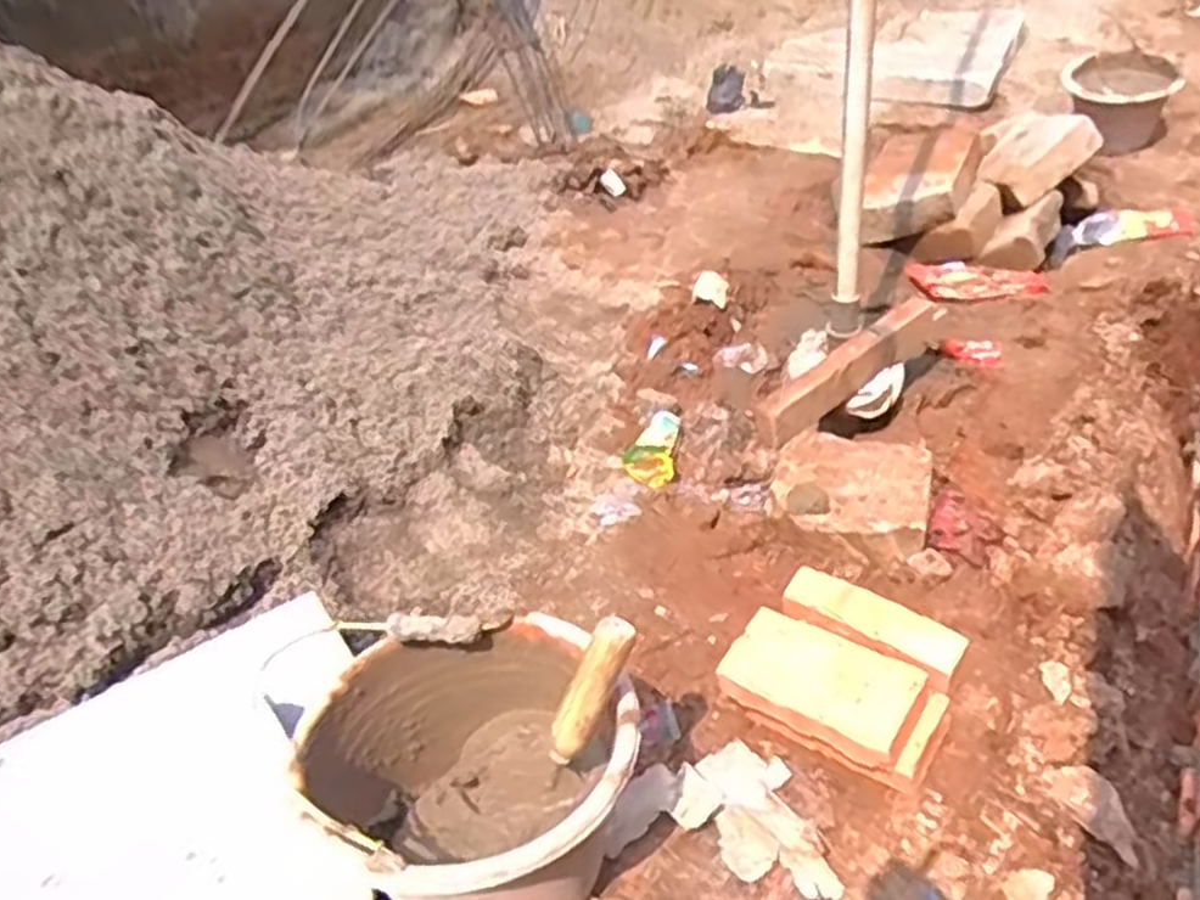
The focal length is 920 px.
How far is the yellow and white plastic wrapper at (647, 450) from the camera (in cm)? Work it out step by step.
Edge pixels: (657, 411), (657, 489)
Actual span ≈ 10.9 cm
Span in the image = 489 − 411 = 78 px
Distance = focal length × actual span / span in the image = 920 × 10.9 / 78 = 128.6 cm
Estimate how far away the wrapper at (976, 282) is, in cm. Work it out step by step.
Edge pixels: (910, 281), (1047, 282)
Actual span ≈ 25.5 cm
Span in the image = √((1047 − 910)² + (282 − 281)²) = 137 px
Distance = focal length × actual span / span in the image = 920 × 25.5 / 137 = 171.2 cm
